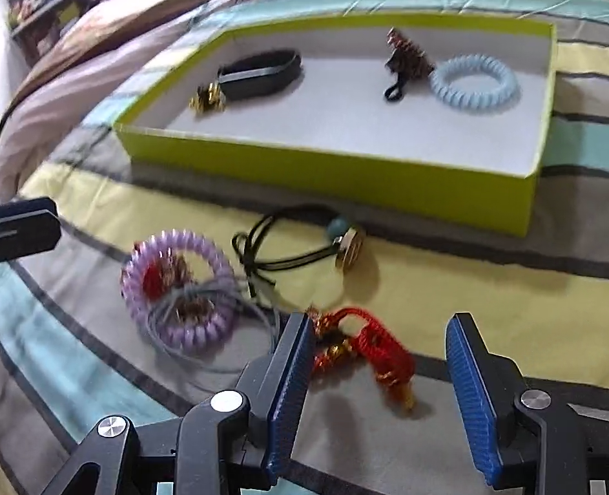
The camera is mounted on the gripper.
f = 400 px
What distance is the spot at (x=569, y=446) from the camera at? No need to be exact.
The spot at (x=569, y=446) sits about 6 centimeters away.
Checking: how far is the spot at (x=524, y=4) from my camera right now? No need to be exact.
I'd say 26 centimeters.
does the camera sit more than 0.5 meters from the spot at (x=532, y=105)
nope
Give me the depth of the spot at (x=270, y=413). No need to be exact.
8 centimeters, roughly.
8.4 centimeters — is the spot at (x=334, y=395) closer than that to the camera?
nope
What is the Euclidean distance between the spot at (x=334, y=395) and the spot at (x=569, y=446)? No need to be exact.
Best guess: 9 centimeters.
